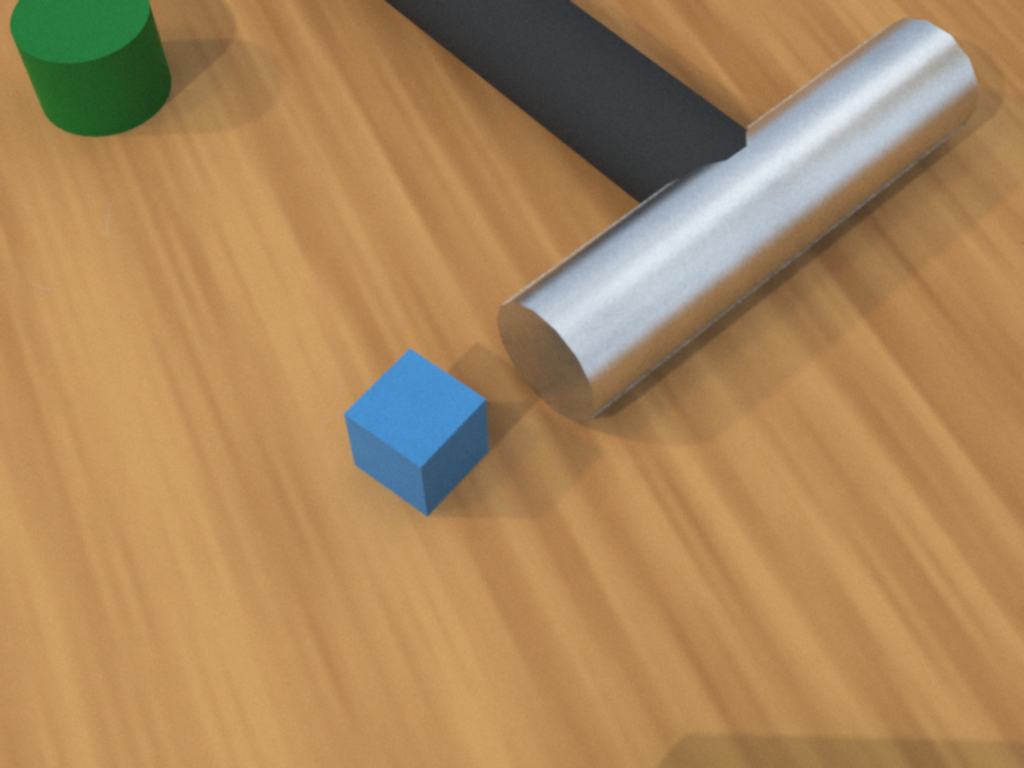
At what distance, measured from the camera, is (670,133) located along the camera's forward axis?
27.4 centimetres

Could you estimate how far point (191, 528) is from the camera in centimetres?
25.5

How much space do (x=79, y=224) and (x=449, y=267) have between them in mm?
80

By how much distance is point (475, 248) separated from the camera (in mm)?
290

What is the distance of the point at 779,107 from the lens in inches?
11.01

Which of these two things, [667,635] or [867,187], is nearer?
[667,635]

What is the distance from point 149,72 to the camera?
30.5 cm

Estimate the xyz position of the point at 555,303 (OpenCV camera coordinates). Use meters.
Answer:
(0.008, -0.014, 0.249)

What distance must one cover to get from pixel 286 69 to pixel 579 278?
107 millimetres

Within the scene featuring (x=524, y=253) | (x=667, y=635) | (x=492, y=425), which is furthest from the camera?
(x=524, y=253)

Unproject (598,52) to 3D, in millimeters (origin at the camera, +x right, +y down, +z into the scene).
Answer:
(18, -68, 286)

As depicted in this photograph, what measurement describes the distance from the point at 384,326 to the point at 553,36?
7.0cm

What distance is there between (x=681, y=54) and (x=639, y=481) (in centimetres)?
11.4

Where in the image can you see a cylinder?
(93, 62)

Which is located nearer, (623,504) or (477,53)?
(623,504)

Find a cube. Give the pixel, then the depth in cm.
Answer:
[418,431], 24.5 cm

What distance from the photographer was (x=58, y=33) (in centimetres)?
29.6

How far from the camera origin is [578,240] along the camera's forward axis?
29.1 cm

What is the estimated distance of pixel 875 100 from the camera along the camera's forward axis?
0.907 ft
